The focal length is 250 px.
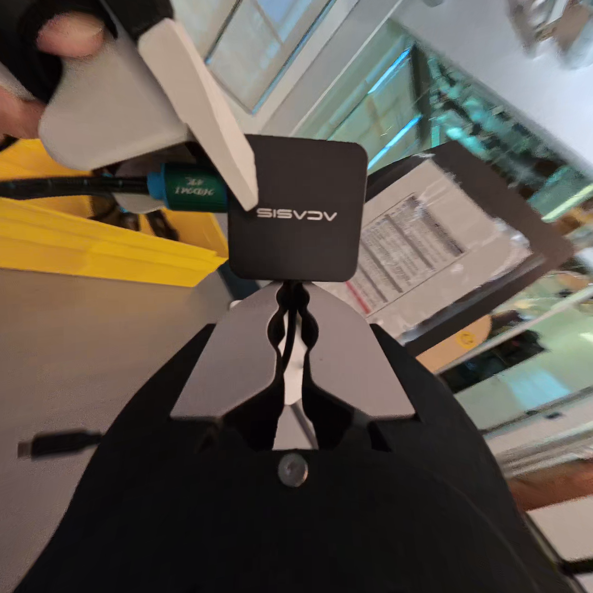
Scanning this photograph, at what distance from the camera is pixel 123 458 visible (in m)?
0.056

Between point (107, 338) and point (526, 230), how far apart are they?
2.046 ft

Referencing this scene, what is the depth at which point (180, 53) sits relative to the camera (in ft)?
0.245

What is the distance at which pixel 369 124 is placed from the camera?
14.006 ft

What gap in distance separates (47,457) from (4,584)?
7.1cm

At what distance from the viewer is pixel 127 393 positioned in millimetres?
273

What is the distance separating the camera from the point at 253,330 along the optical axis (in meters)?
0.092

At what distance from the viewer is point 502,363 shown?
14.439 ft

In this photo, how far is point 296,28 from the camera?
2.566 m

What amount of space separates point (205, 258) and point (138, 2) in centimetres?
32.9

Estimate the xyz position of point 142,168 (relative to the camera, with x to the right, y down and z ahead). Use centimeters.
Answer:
(-7.5, -6.3, 12.1)

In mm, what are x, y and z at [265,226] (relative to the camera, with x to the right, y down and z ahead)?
(-13, -31, 109)

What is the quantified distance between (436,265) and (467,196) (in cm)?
11.7

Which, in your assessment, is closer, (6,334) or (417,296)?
(6,334)

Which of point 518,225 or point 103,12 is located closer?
point 103,12

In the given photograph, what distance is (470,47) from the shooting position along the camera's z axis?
7.333 ft

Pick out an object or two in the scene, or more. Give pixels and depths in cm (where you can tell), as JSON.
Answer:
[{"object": "loose black cable plug", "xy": [48, 444]}, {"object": "framed notice", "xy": [417, 240], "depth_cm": 38.4}, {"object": "black square switch", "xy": [296, 205], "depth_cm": 10.8}]

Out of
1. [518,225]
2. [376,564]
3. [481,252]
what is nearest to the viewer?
[376,564]
